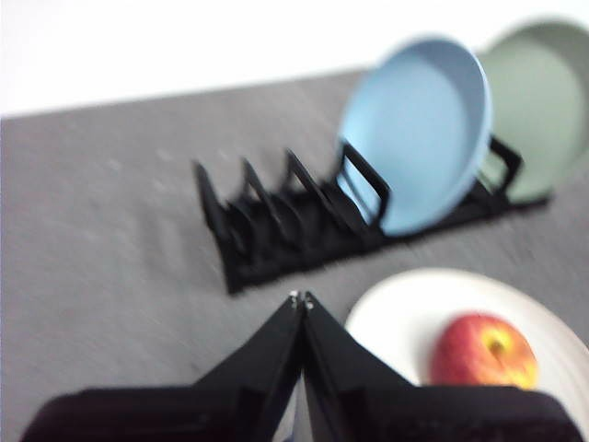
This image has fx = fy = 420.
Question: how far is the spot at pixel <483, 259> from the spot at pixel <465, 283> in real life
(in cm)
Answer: About 7.0 centimeters.

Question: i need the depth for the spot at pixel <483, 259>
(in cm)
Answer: I'd say 45.0 centimeters.

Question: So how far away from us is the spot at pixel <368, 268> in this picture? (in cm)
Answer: Maybe 43.8 centimeters.

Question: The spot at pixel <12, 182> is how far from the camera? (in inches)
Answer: Approximately 21.2 inches.

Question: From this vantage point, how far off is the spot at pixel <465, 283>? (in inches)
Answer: Close to 15.6 inches.

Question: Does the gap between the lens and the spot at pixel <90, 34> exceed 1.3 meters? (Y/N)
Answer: N.

